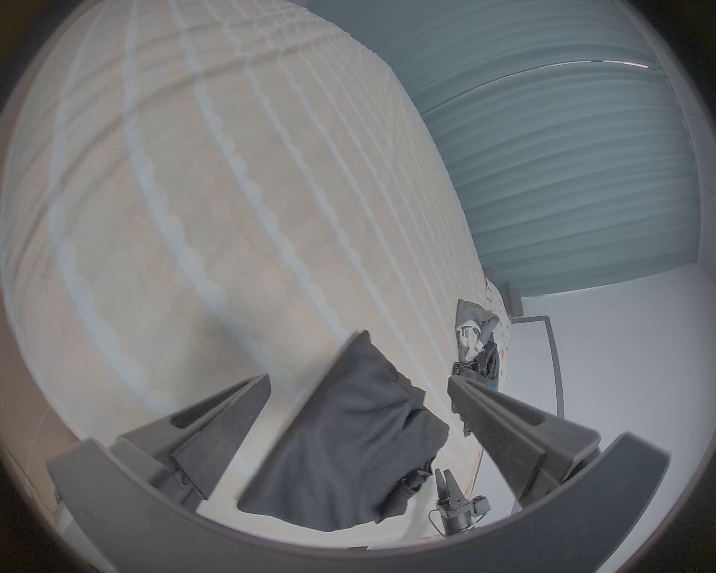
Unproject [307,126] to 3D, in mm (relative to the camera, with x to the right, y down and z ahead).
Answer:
(-66, -214, 209)

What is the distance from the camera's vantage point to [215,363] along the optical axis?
110 millimetres

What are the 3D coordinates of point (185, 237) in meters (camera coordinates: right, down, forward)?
(-0.122, -0.034, 0.108)

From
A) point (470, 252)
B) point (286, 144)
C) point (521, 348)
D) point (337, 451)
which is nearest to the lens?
point (337, 451)

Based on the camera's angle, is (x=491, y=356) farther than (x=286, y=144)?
Yes

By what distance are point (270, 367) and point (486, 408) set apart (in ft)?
0.477

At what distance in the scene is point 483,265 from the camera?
1.511 meters

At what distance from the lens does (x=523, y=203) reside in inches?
41.28

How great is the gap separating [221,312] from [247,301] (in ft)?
0.072

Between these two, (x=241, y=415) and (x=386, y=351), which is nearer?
(x=241, y=415)

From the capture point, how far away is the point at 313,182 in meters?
0.206

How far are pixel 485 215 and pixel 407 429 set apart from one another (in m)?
1.555

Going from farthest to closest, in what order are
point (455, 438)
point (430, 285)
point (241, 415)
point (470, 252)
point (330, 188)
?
point (470, 252), point (455, 438), point (430, 285), point (330, 188), point (241, 415)

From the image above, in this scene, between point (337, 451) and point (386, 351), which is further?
point (386, 351)

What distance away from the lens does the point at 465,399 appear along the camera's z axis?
7.5cm

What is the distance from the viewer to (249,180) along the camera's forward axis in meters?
0.150

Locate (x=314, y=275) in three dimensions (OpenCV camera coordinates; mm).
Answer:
(-42, -10, 189)

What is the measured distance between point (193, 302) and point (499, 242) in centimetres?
178.3

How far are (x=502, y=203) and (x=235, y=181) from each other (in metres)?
1.624

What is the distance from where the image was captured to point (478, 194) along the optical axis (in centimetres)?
119.4

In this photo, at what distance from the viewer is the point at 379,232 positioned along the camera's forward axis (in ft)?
0.947

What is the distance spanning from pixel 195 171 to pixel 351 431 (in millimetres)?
275

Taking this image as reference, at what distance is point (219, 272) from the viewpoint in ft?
0.408
